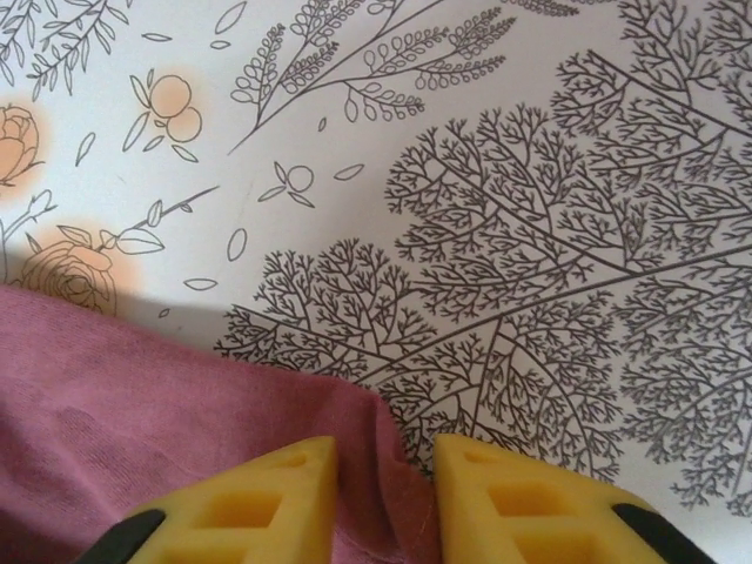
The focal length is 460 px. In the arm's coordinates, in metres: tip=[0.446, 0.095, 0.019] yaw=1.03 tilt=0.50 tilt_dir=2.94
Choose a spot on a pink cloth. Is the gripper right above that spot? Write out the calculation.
Pink cloth: at (121, 416)
Spot straight below the gripper: (385, 456)
Gap right in the picture ≈ -0.054 m
Gap up in the picture ≈ 0.008 m
Picture right, in the arm's axes = (cos(yaw), sin(yaw)) = (cos(1.03), sin(1.03)) = (0.515, 0.857)
Picture up, in the arm's axes = (-sin(yaw), cos(yaw)) = (-0.857, 0.515)
Move = gap right × picture right + gap up × picture up = -0.054 × (0.515, 0.857) + 0.008 × (-0.857, 0.515) = (-0.035, -0.042) m
New position = tip + move = (0.446, 0.095) + (-0.035, -0.042) = (0.411, 0.053) m
Length of the move = √((-0.035)² + (-0.042)²) = 0.055 m
Lined up (within 0.02 m)? 0.055 ≥ 0.02, so no
